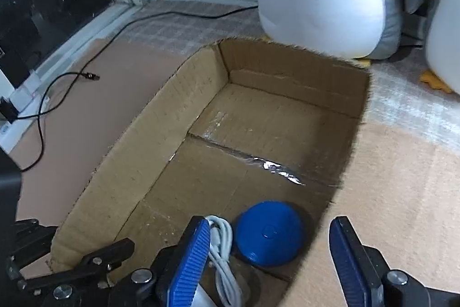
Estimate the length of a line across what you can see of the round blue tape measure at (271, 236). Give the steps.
Actual span ≈ 5.1 cm
Opposite edges: (271, 200), (271, 268)
Span in pixels = 268 - 200 = 68 px
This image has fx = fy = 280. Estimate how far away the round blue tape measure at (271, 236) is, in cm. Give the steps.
Distance = focal length · actual span / span in pixels = 280 · 5.1 / 68 = 21.0 cm
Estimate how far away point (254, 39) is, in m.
0.255
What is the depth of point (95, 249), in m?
0.201
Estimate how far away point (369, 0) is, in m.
0.239
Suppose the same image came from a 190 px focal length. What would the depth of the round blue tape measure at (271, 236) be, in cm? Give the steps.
Distance = focal length · actual span / span in pixels = 190 · 5.1 / 68 = 14.2 cm
